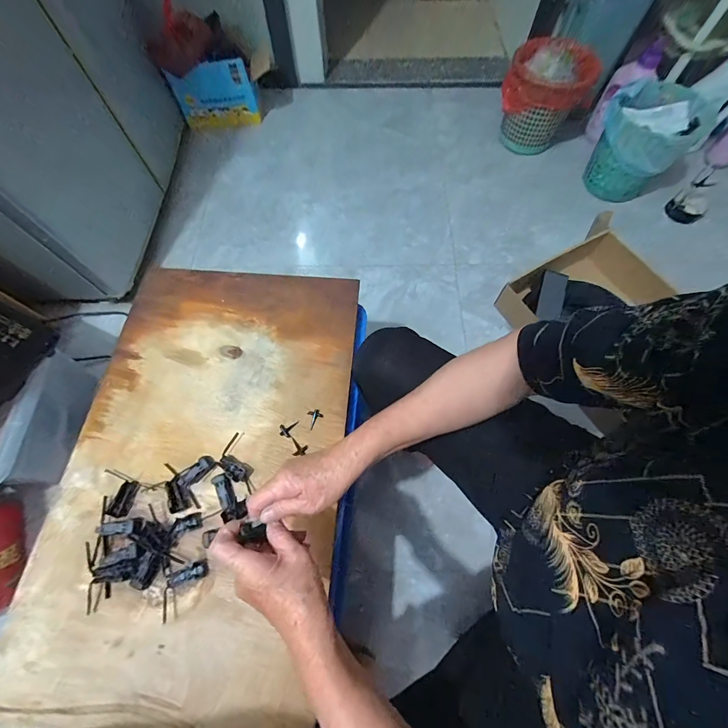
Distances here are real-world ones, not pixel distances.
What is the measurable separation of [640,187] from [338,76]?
3.786 feet

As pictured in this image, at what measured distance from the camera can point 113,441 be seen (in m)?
0.509

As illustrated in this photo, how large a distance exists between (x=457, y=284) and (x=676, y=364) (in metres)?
0.787

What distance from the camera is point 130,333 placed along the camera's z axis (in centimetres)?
58.1

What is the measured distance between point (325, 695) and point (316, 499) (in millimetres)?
146

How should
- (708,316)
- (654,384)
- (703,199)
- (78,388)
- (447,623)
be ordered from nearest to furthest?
(708,316) → (654,384) → (447,623) → (78,388) → (703,199)

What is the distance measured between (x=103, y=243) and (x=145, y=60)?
0.626 m

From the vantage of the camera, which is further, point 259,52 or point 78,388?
point 259,52

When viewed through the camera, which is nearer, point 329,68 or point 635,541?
point 635,541

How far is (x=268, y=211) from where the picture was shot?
3.650 feet

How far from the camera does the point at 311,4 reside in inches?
45.19

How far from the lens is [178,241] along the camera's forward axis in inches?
40.70

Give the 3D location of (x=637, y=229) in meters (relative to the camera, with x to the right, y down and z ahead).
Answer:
(0.880, -0.433, 1.100)

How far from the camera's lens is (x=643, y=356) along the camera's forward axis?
0.821 feet

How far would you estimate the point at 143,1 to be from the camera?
95.0 cm

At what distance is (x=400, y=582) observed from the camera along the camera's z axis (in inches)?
28.24

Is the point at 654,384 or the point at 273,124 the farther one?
the point at 273,124

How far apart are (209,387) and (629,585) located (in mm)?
543

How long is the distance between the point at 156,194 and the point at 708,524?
51.60 inches

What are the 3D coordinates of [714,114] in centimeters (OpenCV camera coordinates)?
(95.7, -67.9, 93.2)

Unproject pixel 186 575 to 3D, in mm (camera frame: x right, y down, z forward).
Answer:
(-227, 270, 437)

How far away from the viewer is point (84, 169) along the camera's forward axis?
84.4cm

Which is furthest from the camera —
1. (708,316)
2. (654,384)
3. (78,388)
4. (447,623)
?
(78,388)
